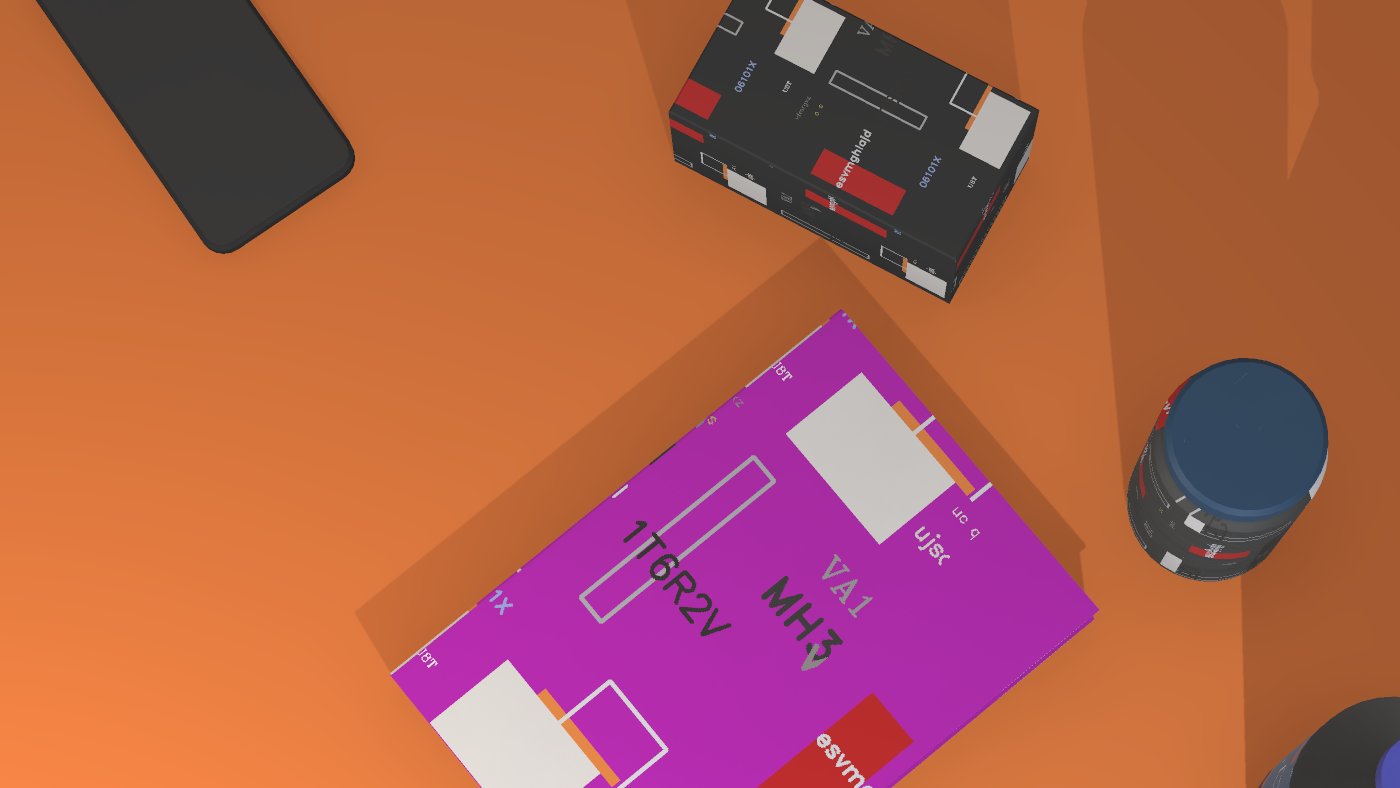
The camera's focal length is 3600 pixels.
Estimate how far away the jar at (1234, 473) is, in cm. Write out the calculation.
Actual size ~ 6.1 cm
Edge pixels: (1153, 427), (1301, 512)
Apparent size = sqrt((1301 - 1153)**2 + (512 - 427)**2) = 171 px
Distance = focal length * actual size / apparent size = 3600 * 6.1 / 171 = 128.4 cm
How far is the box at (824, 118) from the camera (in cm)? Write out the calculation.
Actual size ~ 13.0 cm
Edge pixels: (701, 54), (999, 209)
Apparent size = sqrt((999 - 701)**2 + (209 - 54)**2) = 336 px
Distance = focal length * actual size / apparent size = 3600 * 13.0 / 336 = 139.3 cm
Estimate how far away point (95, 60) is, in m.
1.461
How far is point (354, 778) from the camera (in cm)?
140.5
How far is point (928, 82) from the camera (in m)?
1.385
